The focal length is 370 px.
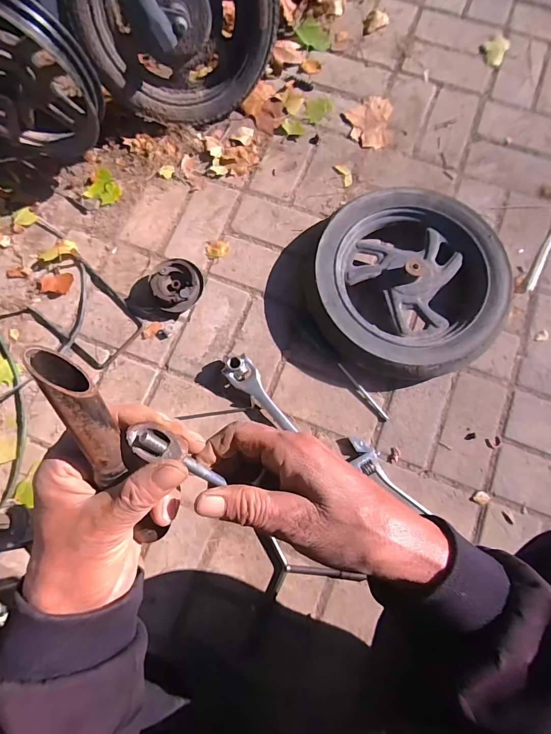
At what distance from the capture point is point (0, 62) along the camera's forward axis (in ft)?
1.855

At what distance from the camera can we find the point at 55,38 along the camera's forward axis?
0.549 m

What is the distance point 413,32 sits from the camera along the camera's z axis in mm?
854

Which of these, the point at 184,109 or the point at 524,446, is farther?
the point at 184,109

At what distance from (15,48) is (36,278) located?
356 millimetres

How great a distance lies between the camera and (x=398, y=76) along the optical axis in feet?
2.703

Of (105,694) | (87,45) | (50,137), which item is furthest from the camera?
(50,137)

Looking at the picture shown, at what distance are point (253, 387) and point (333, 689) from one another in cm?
45.1

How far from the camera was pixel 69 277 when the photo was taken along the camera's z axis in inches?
28.05

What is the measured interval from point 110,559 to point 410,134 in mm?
929

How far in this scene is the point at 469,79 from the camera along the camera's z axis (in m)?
0.814

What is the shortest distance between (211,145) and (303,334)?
18.23 inches

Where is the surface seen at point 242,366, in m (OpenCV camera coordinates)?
(-0.058, 0.000, 0.637)

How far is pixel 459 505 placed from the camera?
24.32 inches

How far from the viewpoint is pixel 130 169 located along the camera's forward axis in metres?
0.771

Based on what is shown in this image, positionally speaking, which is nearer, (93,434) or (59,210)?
(93,434)

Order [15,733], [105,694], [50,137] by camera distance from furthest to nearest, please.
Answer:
[50,137], [105,694], [15,733]

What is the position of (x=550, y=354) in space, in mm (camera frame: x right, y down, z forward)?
(509, -23, 677)

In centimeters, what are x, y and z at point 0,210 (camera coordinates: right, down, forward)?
(-55.7, -31.7, 74.1)

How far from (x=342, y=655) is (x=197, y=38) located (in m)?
1.061

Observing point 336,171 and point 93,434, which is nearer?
point 93,434

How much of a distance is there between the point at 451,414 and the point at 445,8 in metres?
0.965

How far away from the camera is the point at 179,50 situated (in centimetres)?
67.7
